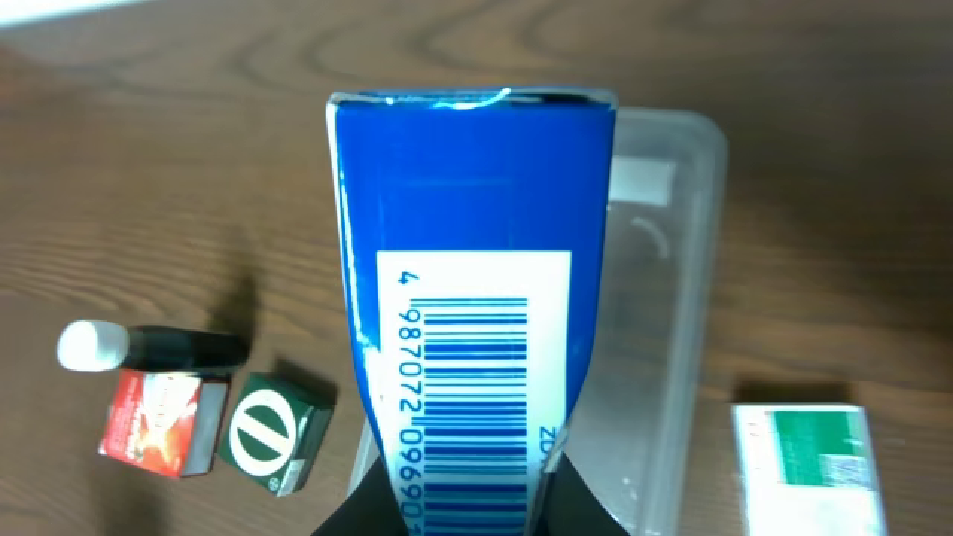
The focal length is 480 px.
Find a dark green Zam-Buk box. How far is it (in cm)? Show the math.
Location: (273, 434)
Opposite edges: (232, 416), (315, 454)
Size in pixels = √((315 − 232)² + (454 − 416)²) = 91 px
Physical size ≈ 6.5 cm
Distance = focal length × physical size / size in pixels = 480 × 6.5 / 91 = 34.3 cm
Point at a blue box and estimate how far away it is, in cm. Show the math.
Location: (471, 166)
Opposite edges: (349, 313), (596, 306)
Size in pixels = √((596 − 349)² + (313 − 306)²) = 247 px
Physical size ≈ 3.4 cm
Distance = focal length × physical size / size in pixels = 480 × 3.4 / 247 = 6.6 cm
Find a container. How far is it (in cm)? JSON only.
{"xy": [630, 425], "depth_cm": 27.5}
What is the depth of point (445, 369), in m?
0.07
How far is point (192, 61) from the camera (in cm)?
49.1
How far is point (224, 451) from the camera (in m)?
0.34
